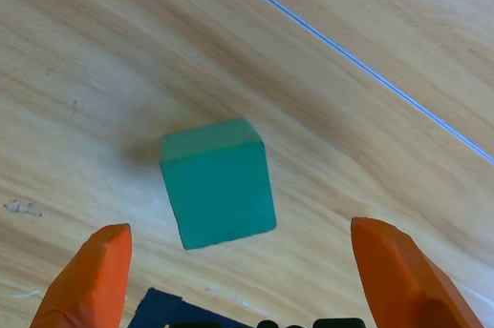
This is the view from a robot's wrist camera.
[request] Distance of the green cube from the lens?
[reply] 143 mm
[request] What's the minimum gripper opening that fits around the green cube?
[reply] 40 mm
